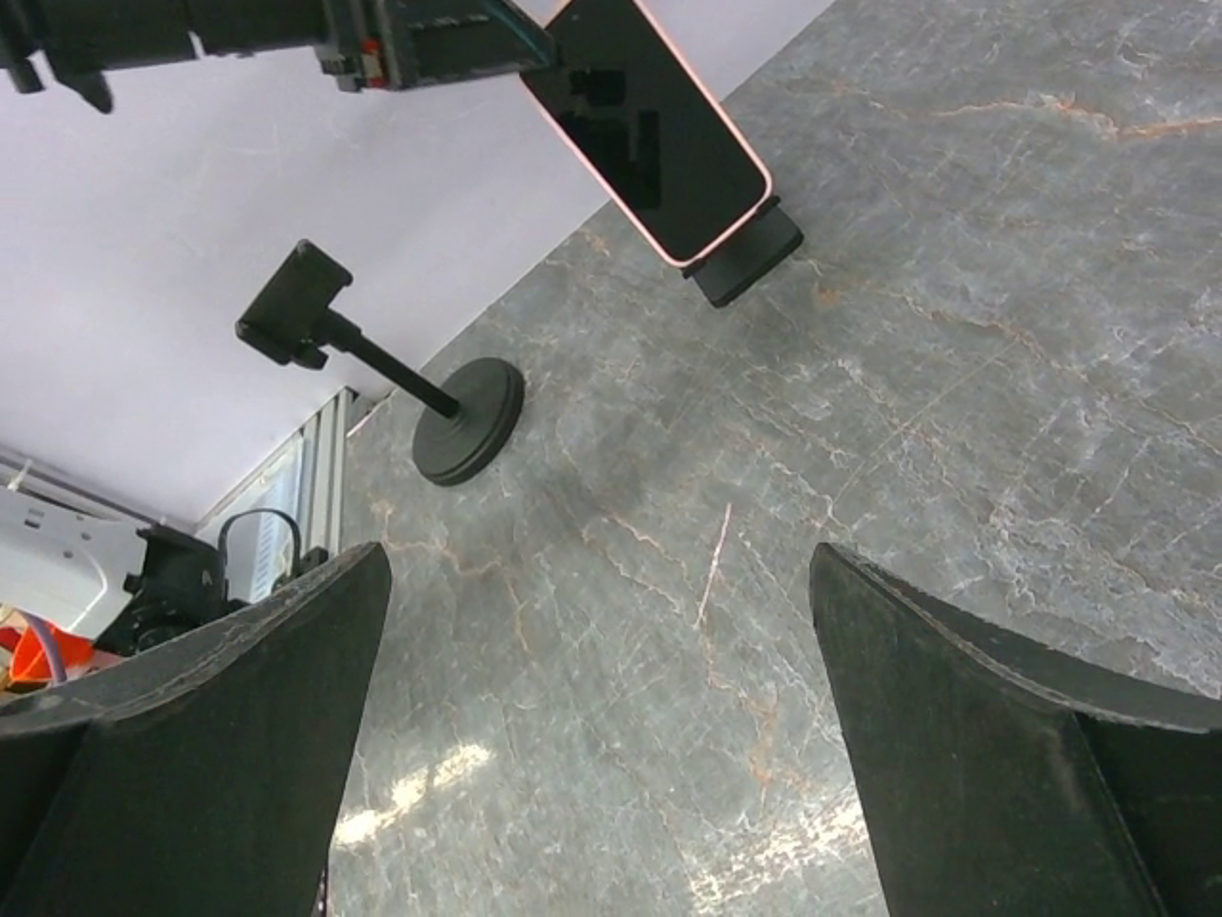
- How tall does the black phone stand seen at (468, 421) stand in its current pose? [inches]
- It's 7.2 inches tall.
